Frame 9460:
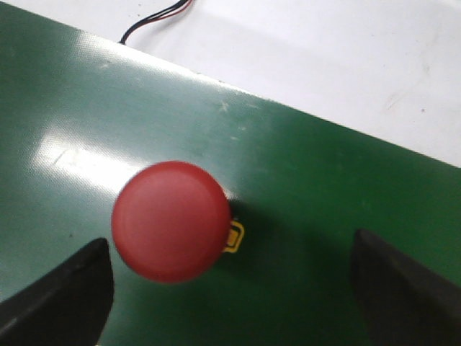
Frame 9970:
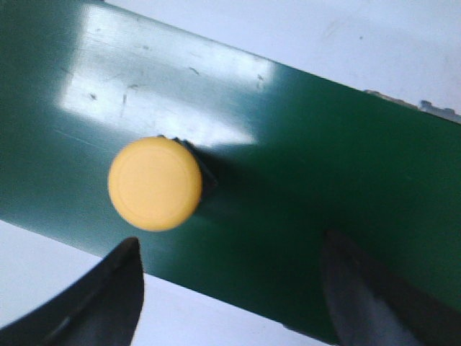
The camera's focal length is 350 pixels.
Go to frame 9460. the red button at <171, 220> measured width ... 3.6 centimetres.
